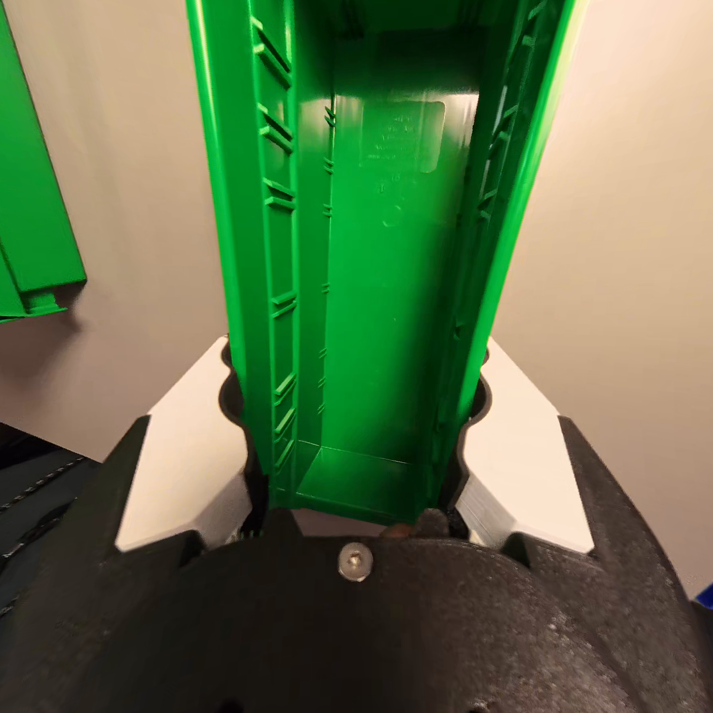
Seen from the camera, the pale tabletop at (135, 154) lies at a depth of 19.9 centimetres.
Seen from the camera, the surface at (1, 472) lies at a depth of 38.1 centimetres.
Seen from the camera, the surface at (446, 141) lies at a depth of 14.5 centimetres.
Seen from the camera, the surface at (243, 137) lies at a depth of 9.8 centimetres.
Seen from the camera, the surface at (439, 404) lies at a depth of 14.3 centimetres.
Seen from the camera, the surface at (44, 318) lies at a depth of 26.5 centimetres.
